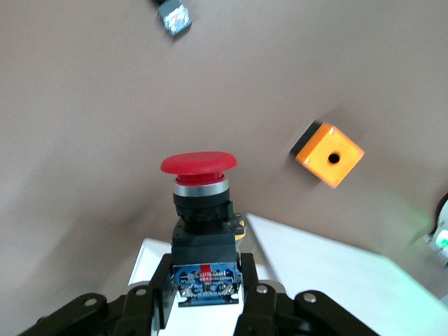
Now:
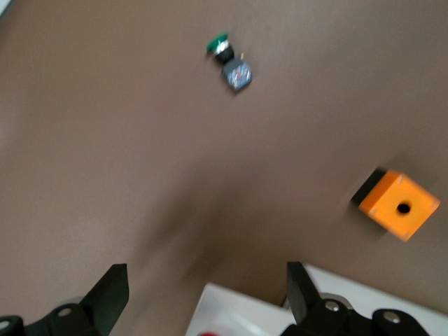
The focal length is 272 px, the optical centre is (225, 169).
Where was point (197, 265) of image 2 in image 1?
[142, 219]
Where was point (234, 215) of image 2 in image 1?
hidden
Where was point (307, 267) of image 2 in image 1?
[248, 215]
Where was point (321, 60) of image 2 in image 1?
[263, 7]
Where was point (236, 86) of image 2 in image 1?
[173, 31]
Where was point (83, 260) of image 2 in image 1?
[17, 220]
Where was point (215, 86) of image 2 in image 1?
[151, 30]
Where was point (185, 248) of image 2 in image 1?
[128, 203]
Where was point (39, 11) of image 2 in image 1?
out of view
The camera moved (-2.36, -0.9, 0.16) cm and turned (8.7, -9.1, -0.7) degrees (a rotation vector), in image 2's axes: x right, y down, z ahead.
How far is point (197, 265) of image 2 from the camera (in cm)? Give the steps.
Match in image 1: (142, 219)
Lens distortion: small
With the camera's turn undone = (142, 219) rotated by (-8.7, 9.1, 0.7) degrees = (184, 260)
Parallax in x = 184 - 197 = -13 px
Pixels from centre = 184 - 225 = -41 px
Depth = (focal length * move right - pixels from centre * move ahead) / parallax = (272 * (-2.36) - (-41) * 0.16) / (-13) = (-641.92 - (-6.56)) / (-13) = -635.36 / (-13) = 48.9 cm
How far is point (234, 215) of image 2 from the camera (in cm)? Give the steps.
Match in image 1: hidden, so can't triangulate
Depth: about 47.2 cm
